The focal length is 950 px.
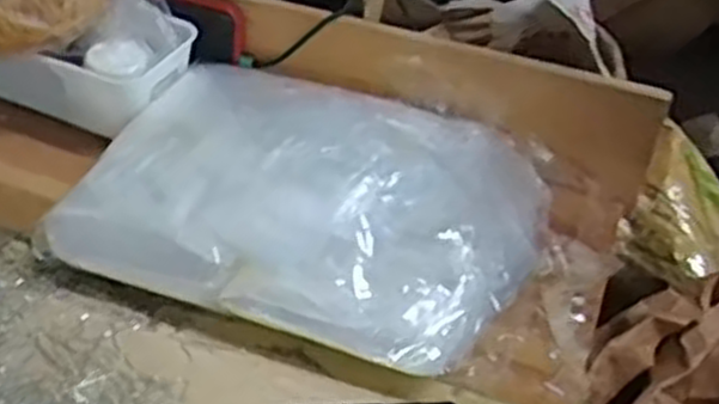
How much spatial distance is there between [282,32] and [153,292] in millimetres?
223

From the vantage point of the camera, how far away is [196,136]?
57.5 centimetres

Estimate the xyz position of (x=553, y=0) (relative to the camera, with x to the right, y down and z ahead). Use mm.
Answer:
(213, -223, 1069)

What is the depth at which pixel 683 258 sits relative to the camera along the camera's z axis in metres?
0.694

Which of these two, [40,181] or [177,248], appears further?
[40,181]

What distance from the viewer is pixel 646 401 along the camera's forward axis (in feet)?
1.873

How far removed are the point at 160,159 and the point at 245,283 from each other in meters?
0.100

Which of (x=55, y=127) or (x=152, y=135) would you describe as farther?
(x=55, y=127)

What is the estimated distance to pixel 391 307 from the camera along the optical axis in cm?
50.7

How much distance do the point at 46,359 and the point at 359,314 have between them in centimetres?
17.4

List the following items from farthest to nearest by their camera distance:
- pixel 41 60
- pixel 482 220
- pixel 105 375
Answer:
1. pixel 41 60
2. pixel 482 220
3. pixel 105 375

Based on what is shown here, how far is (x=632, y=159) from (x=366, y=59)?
0.608 feet

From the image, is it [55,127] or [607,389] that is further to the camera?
[55,127]

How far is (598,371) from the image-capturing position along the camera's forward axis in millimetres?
570

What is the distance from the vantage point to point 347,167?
1.846 ft

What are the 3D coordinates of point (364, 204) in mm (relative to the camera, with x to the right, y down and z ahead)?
(3, 2, 545)

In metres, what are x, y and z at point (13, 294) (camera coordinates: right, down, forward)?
(-0.202, 0.054, 0.540)

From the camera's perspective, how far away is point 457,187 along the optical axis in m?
0.570

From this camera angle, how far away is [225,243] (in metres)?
0.529

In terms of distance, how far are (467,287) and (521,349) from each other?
0.057 metres

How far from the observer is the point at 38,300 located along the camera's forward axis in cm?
53.9

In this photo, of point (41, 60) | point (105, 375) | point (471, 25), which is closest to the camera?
point (105, 375)

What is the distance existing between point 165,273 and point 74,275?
65mm
